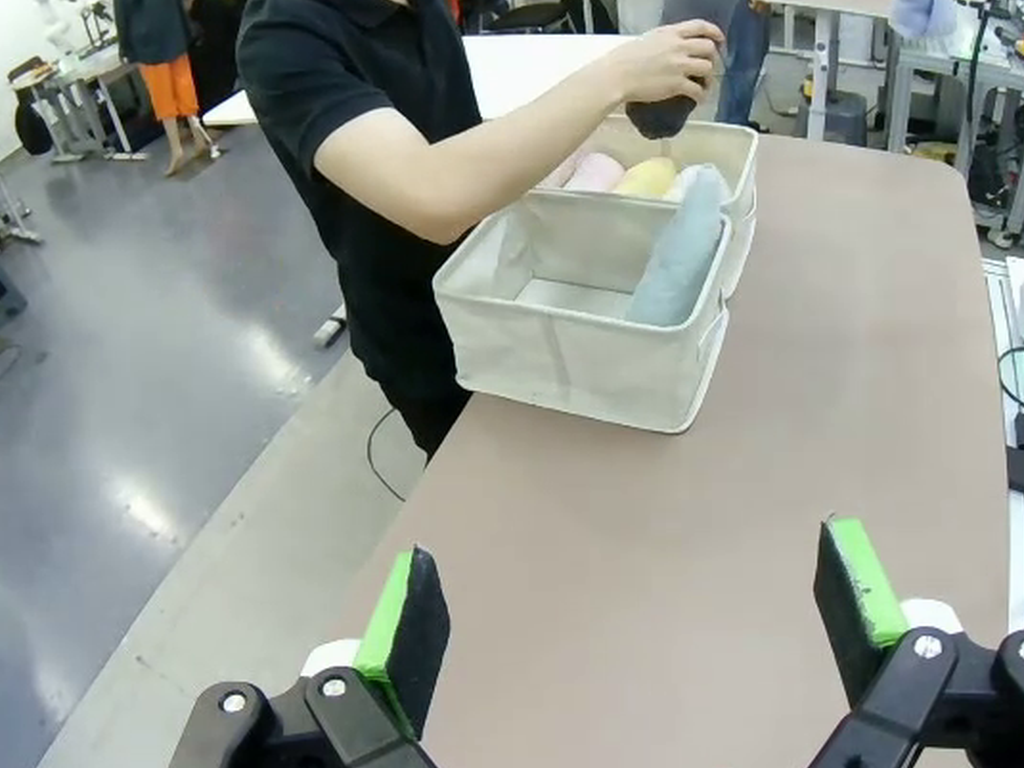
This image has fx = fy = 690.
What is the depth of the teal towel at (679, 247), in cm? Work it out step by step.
True size ≈ 6.5 cm
Endpoints: (656, 237), (712, 261)
Apparent size = √((712 - 656)² + (261 - 237)²) = 61 px
Depth = focal length × true size / apparent size = 690 × 6.5 / 61 = 73.5 cm
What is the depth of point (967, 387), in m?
0.70
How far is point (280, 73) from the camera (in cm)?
61.8
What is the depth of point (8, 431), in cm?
213.2
